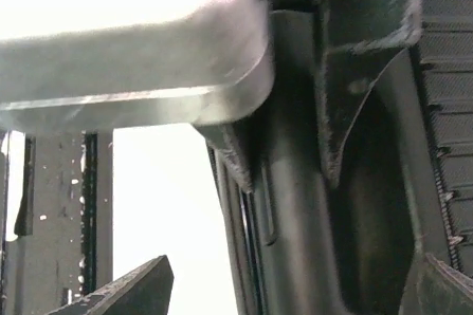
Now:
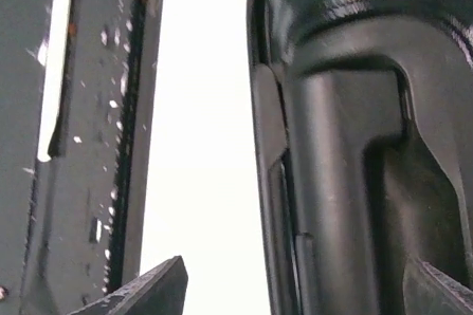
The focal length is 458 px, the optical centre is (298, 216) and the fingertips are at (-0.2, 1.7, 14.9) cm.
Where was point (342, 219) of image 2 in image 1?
[303, 225]
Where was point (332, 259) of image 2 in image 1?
[295, 260]
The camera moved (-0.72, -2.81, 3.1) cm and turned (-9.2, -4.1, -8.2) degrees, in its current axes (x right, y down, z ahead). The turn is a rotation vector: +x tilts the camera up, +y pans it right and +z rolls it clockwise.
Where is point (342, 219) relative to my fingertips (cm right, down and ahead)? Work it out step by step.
Same point in image 1: (303, 225)
Lens distortion: small
Corrected for the turn = (303, 225) rotated by (9.2, 4.1, 8.2) degrees = (340, 154)
Shift in y = 154 − 219 = -65 px
Pixels from centre = 154 − 216 = -62 px
Depth = (focal length × move down − pixels from centre × move ahead) / shift = (458 × (-2.81) − (-62) × 3.1) / (-65) = (-1286.98 − (-192.2)) / (-65) = -1094.78 / (-65) = 16.8 cm
Right of the camera = (x − centre x) × depth / focal length = (342 − 298) × 16.8 / 458 = 1.6 cm
Down from the camera = (y − centre y) × depth / focal length = (219 − 216) × 16.8 / 458 = 0.1 cm
Offset = (right, down, depth) − fingertips = (1.6, 0.1, 16.8) − (-0.2, 1.7, 14.9) = (1.8, -1.6, 1.9) cm
Between the fingers? no
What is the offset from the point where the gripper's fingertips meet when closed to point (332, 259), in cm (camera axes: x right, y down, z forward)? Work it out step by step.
Same point in image 1: (295, 260)
Lens distortion: small
Corrected for the turn = (295, 260) rotated by (9.2, 4.1, 8.2) degrees = (327, 188)
Shift in y = 188 − 259 = -71 px
Pixels from centre = 188 − 216 = -28 px
Depth = (focal length × move down − pixels from centre × move ahead) / shift = (458 × (-2.81) − (-28) × 3.1) / (-71) = (-1286.98 − (-86.8)) / (-71) = -1200.18 / (-71) = 16.9 cm
Right of the camera = (x − centre x) × depth / focal length = (332 − 298) × 16.9 / 458 = 1.3 cm
Down from the camera = (y − centre y) × depth / focal length = (259 − 216) × 16.9 / 458 = 1.6 cm
Offset = (right, down, depth) − fingertips = (1.3, 1.6, 16.9) − (-0.2, 1.7, 14.9) = (1.5, -0.1, 2.0) cm
Between the fingers? maybe
